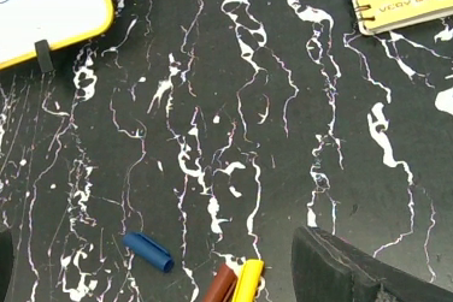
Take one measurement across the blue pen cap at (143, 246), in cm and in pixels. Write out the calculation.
Physical size ≈ 4.3 cm
Endpoints: (125, 235), (173, 265)
Size in pixels = √((173 - 125)² + (265 - 235)²) = 57 px
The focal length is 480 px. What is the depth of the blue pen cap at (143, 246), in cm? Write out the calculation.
Distance from the camera = focal length × physical size / size in pixels = 480 × 4.3 / 57 = 36.2 cm
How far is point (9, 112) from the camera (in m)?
0.481
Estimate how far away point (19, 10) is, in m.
0.461
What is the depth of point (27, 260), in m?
0.395
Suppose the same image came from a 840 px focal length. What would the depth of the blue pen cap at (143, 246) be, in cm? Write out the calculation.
Distance from the camera = focal length × physical size / size in pixels = 840 × 4.3 / 57 = 63.4 cm
